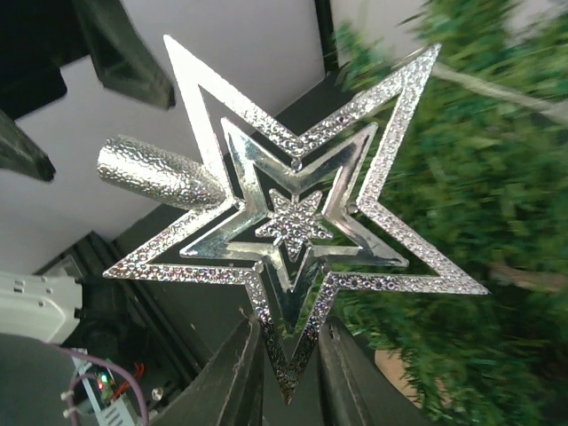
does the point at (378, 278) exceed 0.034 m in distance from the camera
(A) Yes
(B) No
(A)
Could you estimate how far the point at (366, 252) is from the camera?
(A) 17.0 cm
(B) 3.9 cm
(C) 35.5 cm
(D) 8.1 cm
(D)
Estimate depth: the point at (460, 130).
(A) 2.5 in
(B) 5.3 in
(B)
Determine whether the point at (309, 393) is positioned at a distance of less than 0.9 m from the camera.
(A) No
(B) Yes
(B)
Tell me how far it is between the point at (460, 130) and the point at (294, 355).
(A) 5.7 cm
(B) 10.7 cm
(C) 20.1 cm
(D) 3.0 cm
(B)
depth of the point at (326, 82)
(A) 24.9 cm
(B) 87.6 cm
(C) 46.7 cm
(B)
